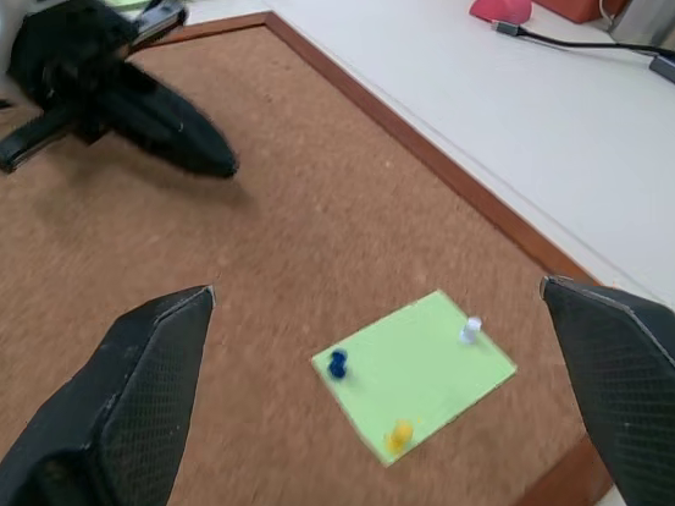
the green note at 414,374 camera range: 20.1cm
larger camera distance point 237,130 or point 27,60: Point 237,130
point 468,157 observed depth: 33.5cm
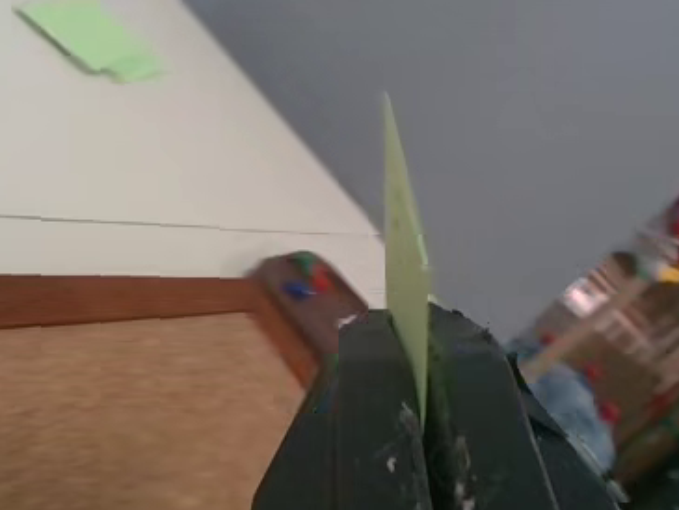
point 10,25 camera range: 40.6cm
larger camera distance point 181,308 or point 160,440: Point 181,308
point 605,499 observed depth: 6.3cm
